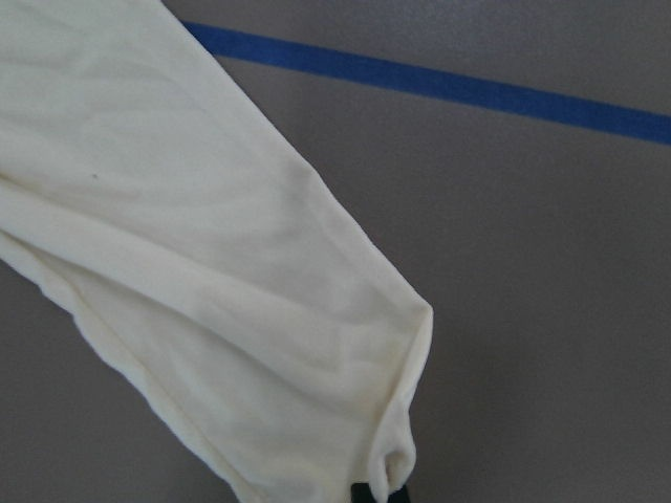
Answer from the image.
Question: Guess how far the point at <496, 432> is from the lens. Answer in centimetres. Format: JSON
Answer: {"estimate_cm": 20.0}

Question: How much is the distance from the point at <167, 69> to the point at <491, 269> in centimetres? Format: JSON
Answer: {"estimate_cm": 15.7}

Question: I'd like to know the distance between the point at <496, 432> and the point at <281, 343>. Answer in centimetres. Format: JSON
Answer: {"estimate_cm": 9.6}

Question: Camera distance of the point at <100, 320> in centimetres? Format: JSON
Answer: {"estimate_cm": 19.9}

Question: What's the camera depth reading for the point at <199, 250> in centimetres? Format: JSON
Answer: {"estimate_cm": 19.9}

Question: Can you tell how far the point at <491, 269> is from the camera in centimetres? Format: JSON
Answer: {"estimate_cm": 19.9}

Question: camera to the point at <340, 466> distance pls
Answer in centimetres. Format: JSON
Answer: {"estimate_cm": 18.2}

Question: What distance separates the point at <199, 250> from the point at <100, 320> in centimetres? Format: JSON
Answer: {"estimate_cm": 5.0}

